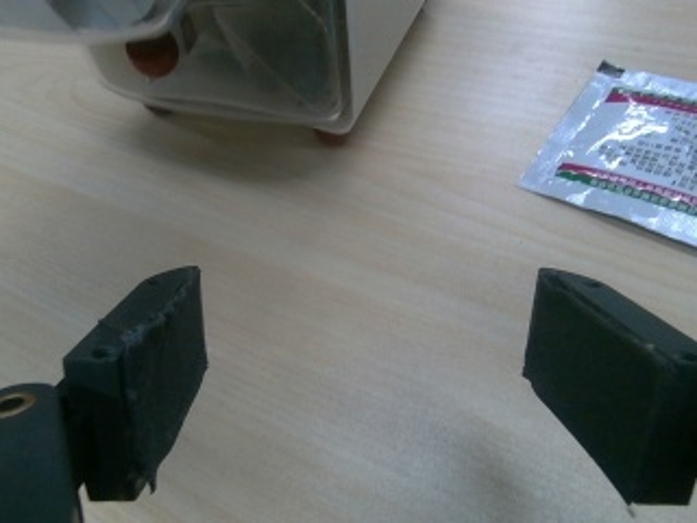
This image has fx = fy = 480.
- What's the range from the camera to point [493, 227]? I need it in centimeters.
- 17.3 centimeters from the camera.
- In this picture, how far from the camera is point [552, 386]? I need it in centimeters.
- 9.0 centimeters.
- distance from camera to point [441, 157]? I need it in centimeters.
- 19.6 centimeters from the camera.
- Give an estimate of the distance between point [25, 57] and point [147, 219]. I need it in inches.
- approx 7.2 inches
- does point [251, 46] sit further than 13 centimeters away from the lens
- yes
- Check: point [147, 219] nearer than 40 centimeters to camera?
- yes
